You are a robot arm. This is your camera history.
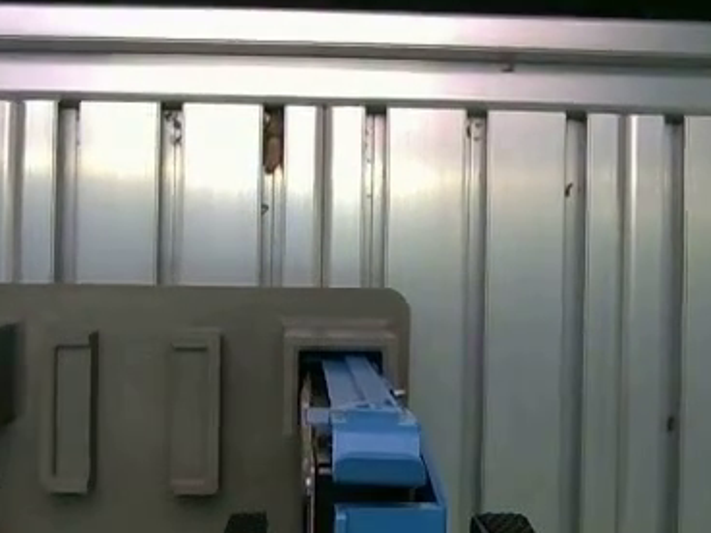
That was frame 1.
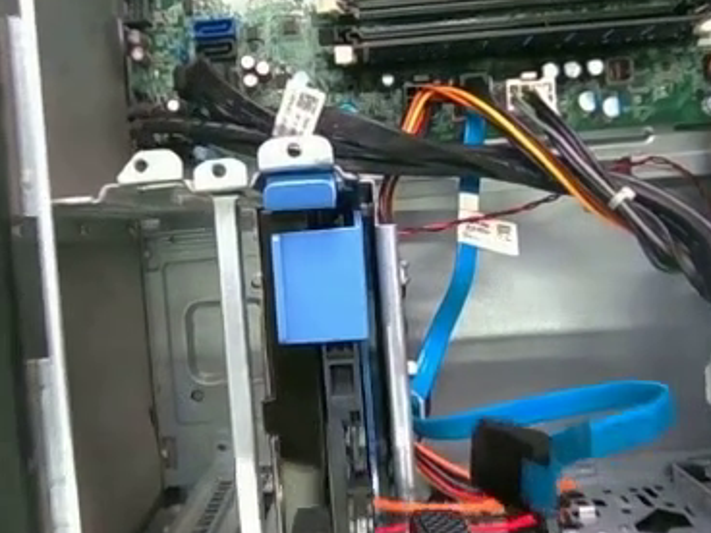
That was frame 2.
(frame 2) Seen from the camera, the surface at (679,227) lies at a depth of 259 mm.
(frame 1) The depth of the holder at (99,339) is 285 mm.
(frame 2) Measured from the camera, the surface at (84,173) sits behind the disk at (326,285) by 66 mm.
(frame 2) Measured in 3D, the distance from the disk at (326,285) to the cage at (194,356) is 172 mm.
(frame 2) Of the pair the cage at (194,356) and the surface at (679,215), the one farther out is the cage at (194,356).
